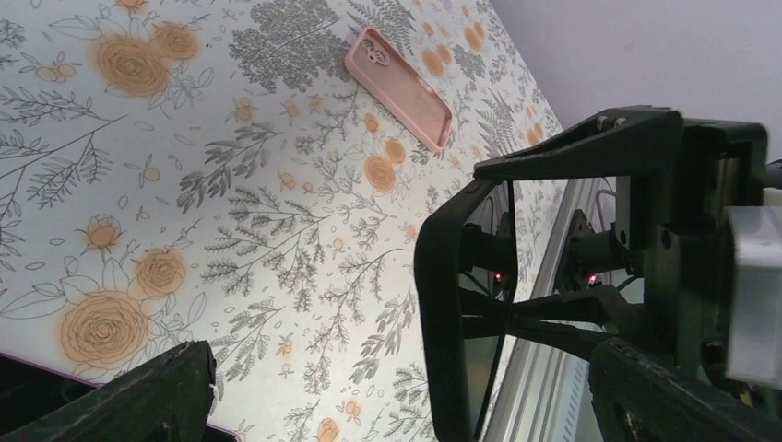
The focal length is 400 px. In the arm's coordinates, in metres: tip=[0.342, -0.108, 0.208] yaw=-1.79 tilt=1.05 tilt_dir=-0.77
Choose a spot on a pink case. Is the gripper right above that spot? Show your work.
Pink case: at (381, 69)
Spot straight below the gripper: (173, 377)
Gap right in the image ≈ 0.151 m
Gap up in the image ≈ 0.324 m
Image right, in the arm's axes = (cos(yaw), sin(yaw)) = (cos(-1.79), sin(-1.79)) = (-0.217, -0.976)
Image up, in the arm's axes = (-sin(yaw), cos(yaw)) = (0.976, -0.217)
Move = gap right × image right + gap up × image up = 0.151 × (-0.217, -0.976) + 0.324 × (0.976, -0.217) = (0.283, -0.218) m
Goal = tip + move = (0.342, -0.108) + (0.283, -0.218) = (0.625, -0.326) m
Length of the move = √(0.283² + (-0.218)²) = 0.357 m
Lined up (within 0.02 m)? 0.357 ≥ 0.02, so no
